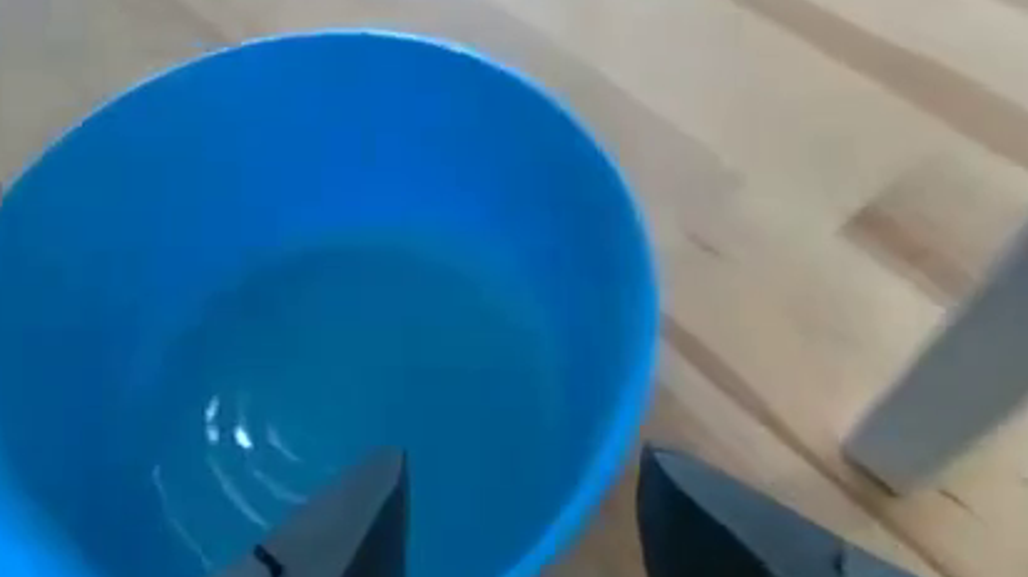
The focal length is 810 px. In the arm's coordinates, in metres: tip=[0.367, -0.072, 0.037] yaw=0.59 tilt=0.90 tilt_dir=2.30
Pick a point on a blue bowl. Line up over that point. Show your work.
Blue bowl: pixel (304, 272)
Spot straight below the gripper: (556, 569)
Error right in the image ≈ -0.051 m
Error up in the image ≈ 0.066 m
Image right, in the arm's axes = (cos(yaw), sin(yaw)) = (cos(0.59), sin(0.59)) = (0.831, 0.556)
Image up, in the arm's axes = (-sin(yaw), cos(yaw)) = (-0.556, 0.831)
Move = error right × image right + error up × image up = -0.051 × (0.831, 0.556) + 0.066 × (-0.556, 0.831) = (-0.079, 0.026) m
Target = tip + move = (0.367, -0.072) + (-0.079, 0.026) = (0.288, -0.046) m
Distance to move = √((-0.079)² + 0.026²) = 0.083 m
Lined up before the move (within 0.02 m)? 0.083 ≥ 0.02, so no
